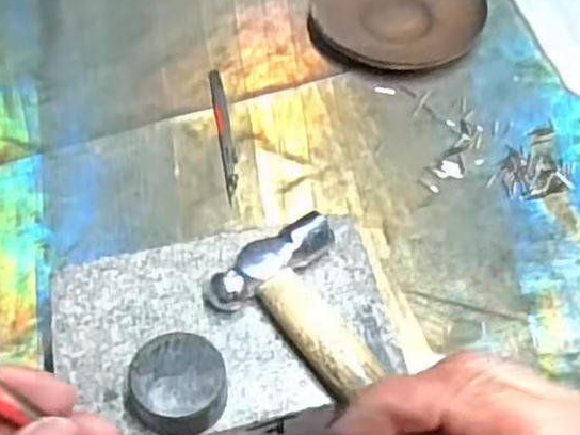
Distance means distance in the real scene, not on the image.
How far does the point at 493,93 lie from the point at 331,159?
124mm

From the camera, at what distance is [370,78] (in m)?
0.506

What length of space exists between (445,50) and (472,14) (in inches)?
1.28

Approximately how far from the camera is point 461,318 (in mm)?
398

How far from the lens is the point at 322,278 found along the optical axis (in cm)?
33.7

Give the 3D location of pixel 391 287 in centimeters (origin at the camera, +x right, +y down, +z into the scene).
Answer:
(5.5, 3.8, 40.4)

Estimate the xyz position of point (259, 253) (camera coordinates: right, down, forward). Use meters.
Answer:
(-0.013, 0.016, 0.326)

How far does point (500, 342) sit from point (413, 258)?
6.6cm

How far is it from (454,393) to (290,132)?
29.0cm

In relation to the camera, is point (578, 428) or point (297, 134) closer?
point (578, 428)

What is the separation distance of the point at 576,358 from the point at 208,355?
0.665 feet

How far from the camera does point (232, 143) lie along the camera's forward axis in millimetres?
464

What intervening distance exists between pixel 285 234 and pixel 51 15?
306mm

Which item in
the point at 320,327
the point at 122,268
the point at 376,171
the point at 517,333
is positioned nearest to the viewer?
the point at 320,327

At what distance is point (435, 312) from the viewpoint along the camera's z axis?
399 mm

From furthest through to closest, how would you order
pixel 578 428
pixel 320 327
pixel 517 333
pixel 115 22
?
1. pixel 115 22
2. pixel 517 333
3. pixel 320 327
4. pixel 578 428

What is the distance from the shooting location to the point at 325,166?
45.5cm

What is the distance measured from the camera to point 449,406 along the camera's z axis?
19.7cm

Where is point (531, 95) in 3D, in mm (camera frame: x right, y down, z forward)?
(156, -78, 504)

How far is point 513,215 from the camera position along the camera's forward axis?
443 mm

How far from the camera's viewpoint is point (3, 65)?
50.0cm

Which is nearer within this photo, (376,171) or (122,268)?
(122,268)

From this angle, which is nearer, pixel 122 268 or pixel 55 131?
pixel 122 268
